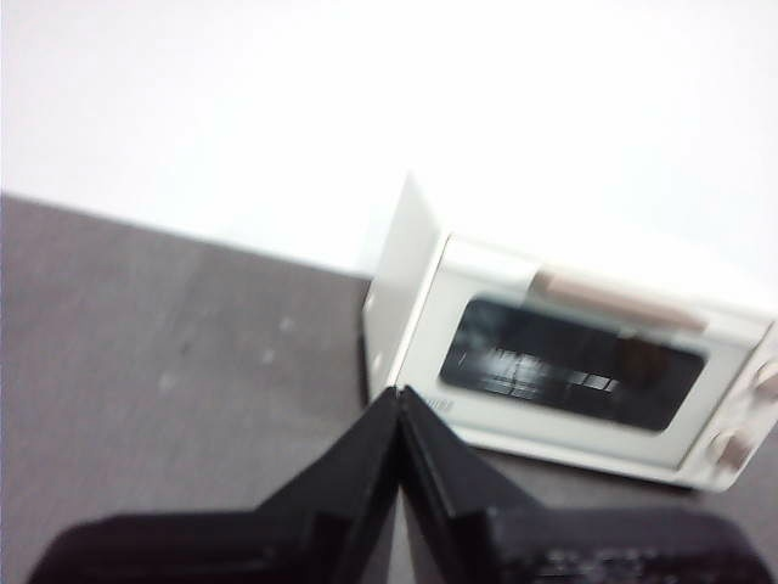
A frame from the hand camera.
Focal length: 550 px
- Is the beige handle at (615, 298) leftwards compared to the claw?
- No.
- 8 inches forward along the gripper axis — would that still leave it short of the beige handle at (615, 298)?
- Yes.
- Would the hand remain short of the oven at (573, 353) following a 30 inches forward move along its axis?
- No.
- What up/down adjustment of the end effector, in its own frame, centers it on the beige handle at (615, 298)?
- Down: 3.1 inches.
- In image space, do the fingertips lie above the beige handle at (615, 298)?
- No.
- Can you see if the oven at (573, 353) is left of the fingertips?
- No.
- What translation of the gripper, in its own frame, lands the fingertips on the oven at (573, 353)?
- Right: 5.7 inches; down: 5.4 inches; forward: 12.1 inches.
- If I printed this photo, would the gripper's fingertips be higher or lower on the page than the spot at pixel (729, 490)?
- Higher.
